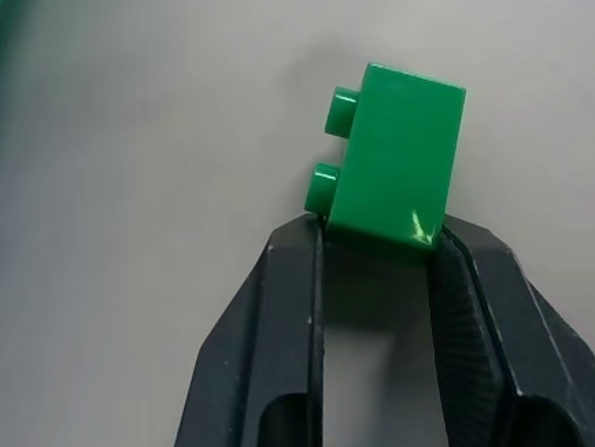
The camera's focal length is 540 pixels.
**Question:** What distance separates the surface at x=355, y=379 from the camera?
**Answer:** About 3.9 inches

**Question:** Measure the surface at x=454, y=34 to the surface at x=592, y=93, straight line.
**Answer:** About 1.3 inches

**Question:** Determine whether the green block is positioned at a distance of less than 2.5 inches from the camera.
**Answer:** No

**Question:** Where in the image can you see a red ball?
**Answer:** Not in the image

